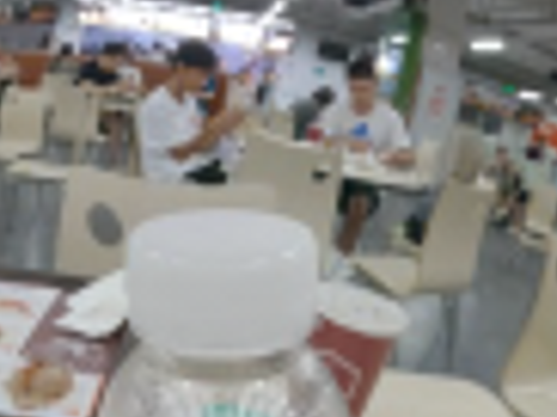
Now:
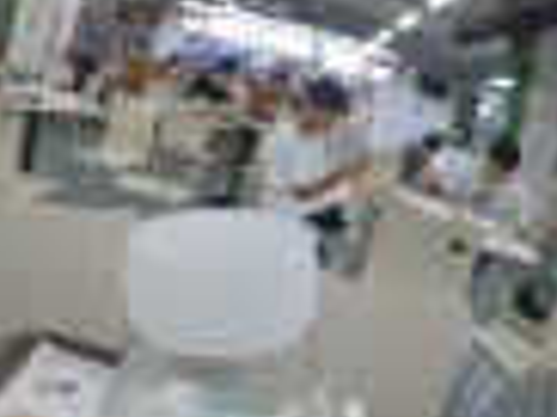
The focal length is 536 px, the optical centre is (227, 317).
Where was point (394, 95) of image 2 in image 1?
[296, 63]
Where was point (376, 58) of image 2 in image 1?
[272, 28]
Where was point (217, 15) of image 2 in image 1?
[111, 5]
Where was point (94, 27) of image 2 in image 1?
out of view
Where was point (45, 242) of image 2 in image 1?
out of view
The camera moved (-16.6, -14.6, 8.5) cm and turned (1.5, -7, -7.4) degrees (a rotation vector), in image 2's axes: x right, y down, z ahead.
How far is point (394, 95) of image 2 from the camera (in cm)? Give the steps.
Same point in image 1: (296, 63)
Lens distortion: too large to triangulate
Depth by eye ≈ 699.3 cm
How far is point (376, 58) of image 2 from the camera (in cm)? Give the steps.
Same point in image 1: (272, 28)
Lens distortion: too large to triangulate
Depth by eye ≈ 700.4 cm
